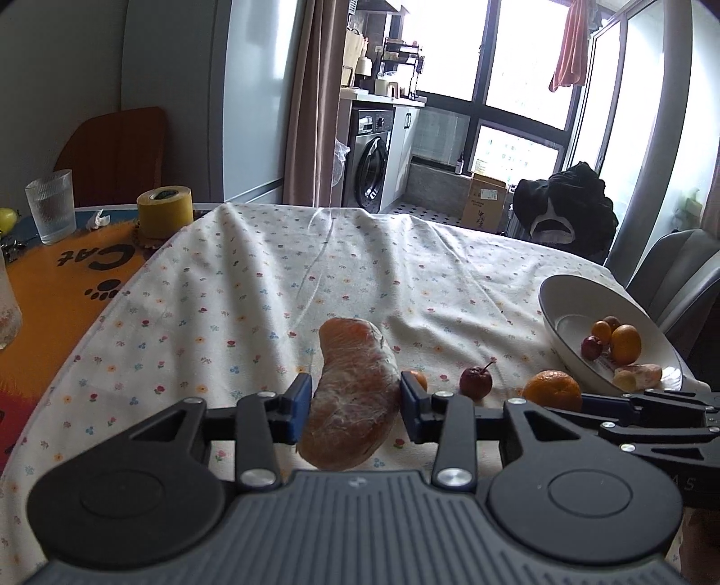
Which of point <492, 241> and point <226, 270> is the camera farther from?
point <492, 241>

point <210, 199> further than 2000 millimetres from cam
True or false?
false

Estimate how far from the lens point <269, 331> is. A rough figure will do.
256 millimetres

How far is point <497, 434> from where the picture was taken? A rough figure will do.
91 millimetres

